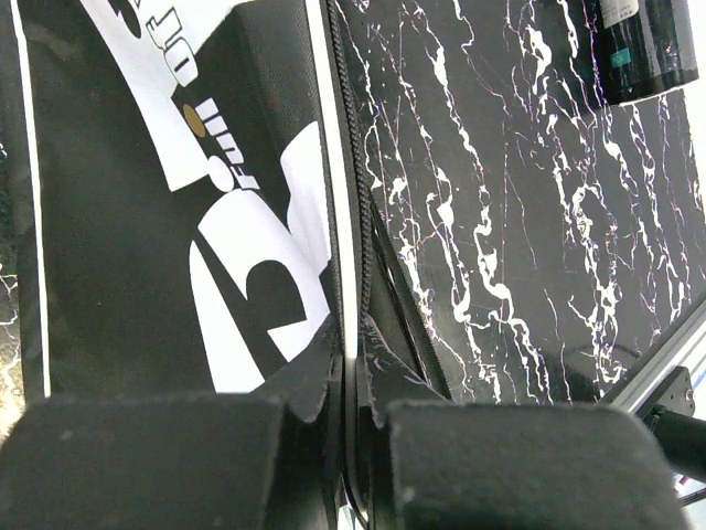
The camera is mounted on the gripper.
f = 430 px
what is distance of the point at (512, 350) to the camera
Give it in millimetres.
~371 mm.
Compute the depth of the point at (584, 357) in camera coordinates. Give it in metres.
~0.428 m.
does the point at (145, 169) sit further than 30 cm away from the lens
No.
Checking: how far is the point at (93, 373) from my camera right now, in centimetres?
~20.5 cm.
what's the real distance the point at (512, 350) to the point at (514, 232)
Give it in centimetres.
~10.2 cm.
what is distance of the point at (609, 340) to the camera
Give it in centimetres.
~45.1 cm.
